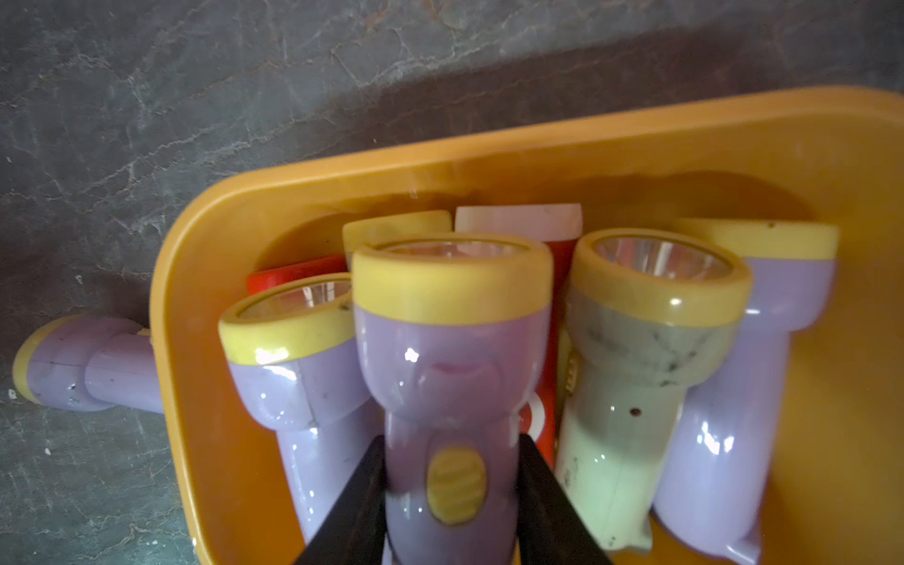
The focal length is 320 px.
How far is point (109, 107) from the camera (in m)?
0.18
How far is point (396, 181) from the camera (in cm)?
9.9
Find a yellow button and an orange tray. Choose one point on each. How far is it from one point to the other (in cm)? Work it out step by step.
Yellow button: pixel (456, 472), depth ≈ 6.8 cm
Orange tray: pixel (795, 154), depth ≈ 9.0 cm
Difference in the image plane ≈ 12.0 cm
Depth difference = 9.0 − 6.8 = 2.2 cm
Straight-line distance = √(difference in the image plane² + depth difference²) = √(12.0² + 2.2²) = 12.2 cm
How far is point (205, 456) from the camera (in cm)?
12.2
